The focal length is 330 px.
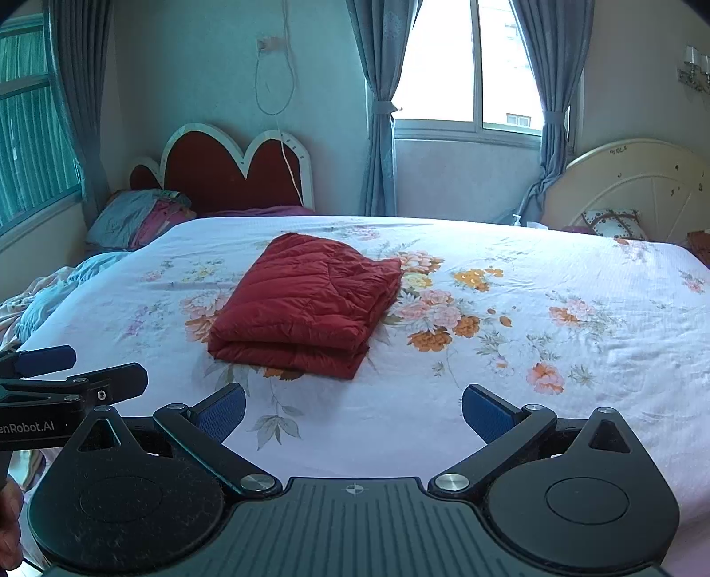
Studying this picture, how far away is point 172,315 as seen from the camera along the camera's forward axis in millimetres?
541

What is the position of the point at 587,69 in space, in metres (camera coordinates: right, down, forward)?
(1.214, -1.235, 1.041)

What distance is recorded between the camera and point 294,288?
45.8cm

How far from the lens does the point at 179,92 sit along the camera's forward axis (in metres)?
1.51

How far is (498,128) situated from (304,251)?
145.2cm

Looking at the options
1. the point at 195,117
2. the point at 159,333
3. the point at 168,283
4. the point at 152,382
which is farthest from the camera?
the point at 195,117

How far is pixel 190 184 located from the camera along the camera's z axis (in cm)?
177.4

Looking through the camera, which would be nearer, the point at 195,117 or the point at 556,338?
the point at 556,338

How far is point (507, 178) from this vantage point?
1.53m

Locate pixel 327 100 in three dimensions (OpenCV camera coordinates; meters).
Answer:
(-0.133, -1.071, 1.467)

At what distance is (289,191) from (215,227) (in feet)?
2.88

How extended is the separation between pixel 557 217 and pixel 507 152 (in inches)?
17.11

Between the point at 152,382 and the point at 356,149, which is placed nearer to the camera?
the point at 152,382

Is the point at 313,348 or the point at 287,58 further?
the point at 287,58

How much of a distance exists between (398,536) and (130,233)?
187.3 centimetres

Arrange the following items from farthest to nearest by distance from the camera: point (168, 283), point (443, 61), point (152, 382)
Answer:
point (443, 61), point (168, 283), point (152, 382)

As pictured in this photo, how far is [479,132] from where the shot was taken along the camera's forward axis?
57.27 inches

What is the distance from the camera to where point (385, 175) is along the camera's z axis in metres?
1.50

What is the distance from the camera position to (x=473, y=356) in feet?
1.44

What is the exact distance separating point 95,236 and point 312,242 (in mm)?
1703

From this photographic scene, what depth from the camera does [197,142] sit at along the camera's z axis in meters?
1.63

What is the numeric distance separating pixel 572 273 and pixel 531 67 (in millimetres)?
1244

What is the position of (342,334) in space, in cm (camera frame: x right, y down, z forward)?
(-1.3, 3.2, 39.2)
